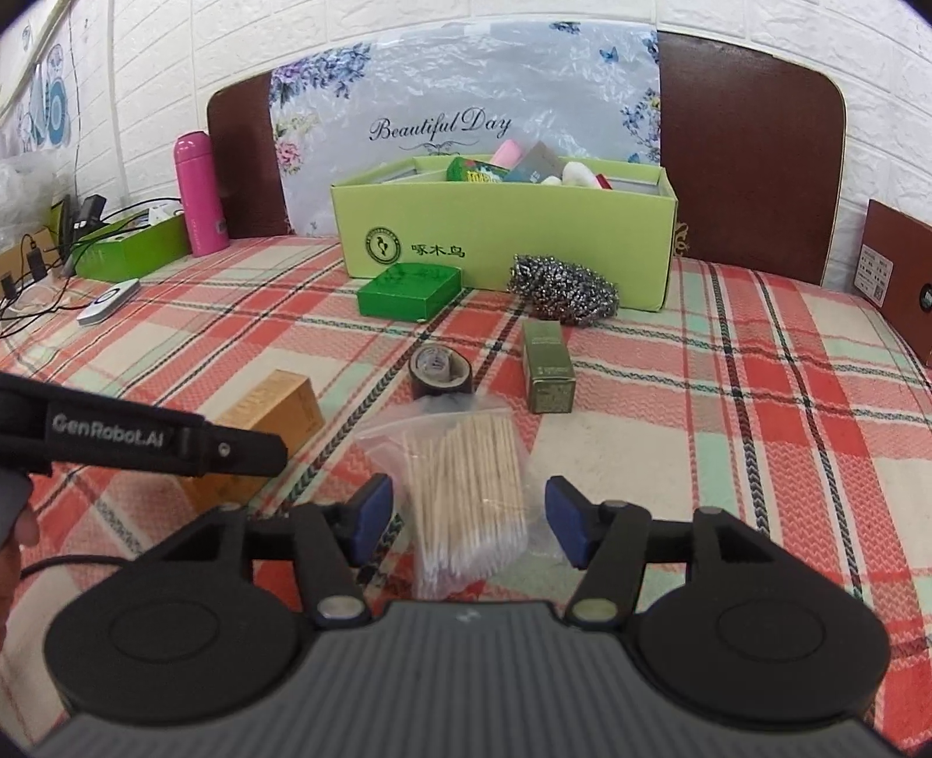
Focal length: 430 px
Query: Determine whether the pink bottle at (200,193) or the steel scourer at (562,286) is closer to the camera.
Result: steel scourer
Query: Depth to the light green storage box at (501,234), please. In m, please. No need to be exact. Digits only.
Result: 0.31
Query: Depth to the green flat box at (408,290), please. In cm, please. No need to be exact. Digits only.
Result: 30
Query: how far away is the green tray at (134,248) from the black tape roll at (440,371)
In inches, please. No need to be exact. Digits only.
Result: 22
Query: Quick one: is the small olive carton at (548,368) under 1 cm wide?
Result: no
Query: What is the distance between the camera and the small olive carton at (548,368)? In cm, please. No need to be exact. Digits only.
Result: 22
